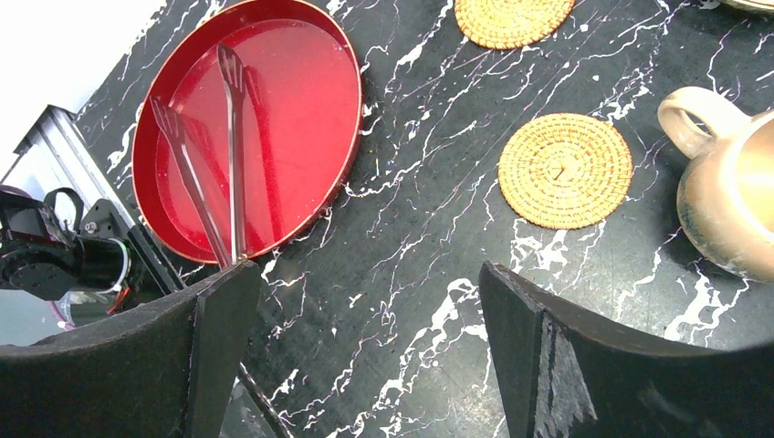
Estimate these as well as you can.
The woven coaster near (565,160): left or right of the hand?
Going by the photo, right.
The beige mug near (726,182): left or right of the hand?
Going by the photo, right.
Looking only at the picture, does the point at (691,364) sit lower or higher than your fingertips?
In the picture, the point at (691,364) appears lower than the fingertips.
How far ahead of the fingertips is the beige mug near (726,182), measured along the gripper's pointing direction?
Roughly 67 millimeters ahead of the tips.
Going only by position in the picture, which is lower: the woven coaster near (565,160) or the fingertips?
The fingertips are lower in the picture.
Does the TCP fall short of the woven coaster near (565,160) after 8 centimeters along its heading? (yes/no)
yes
